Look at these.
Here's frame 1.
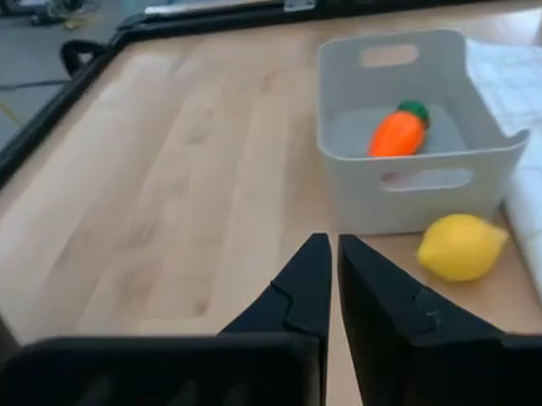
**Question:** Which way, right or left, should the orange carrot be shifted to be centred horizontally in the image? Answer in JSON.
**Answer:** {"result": "left"}

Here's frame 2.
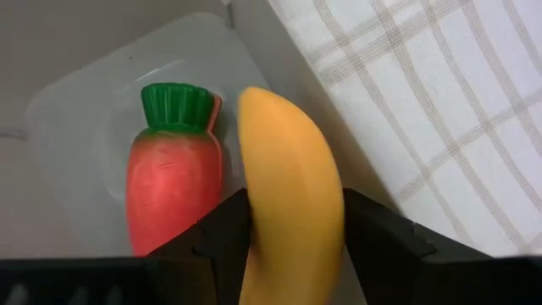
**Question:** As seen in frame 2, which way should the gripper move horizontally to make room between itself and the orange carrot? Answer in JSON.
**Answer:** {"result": "right"}

